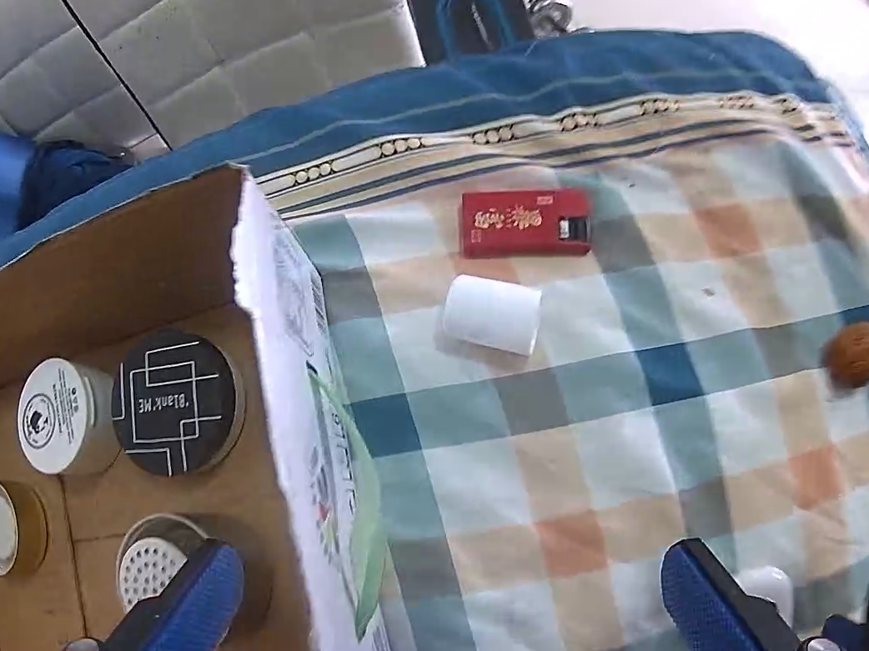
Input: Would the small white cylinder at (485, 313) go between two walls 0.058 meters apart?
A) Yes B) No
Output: A
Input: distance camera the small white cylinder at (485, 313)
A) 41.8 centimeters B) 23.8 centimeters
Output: B
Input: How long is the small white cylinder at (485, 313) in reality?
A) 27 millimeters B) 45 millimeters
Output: B
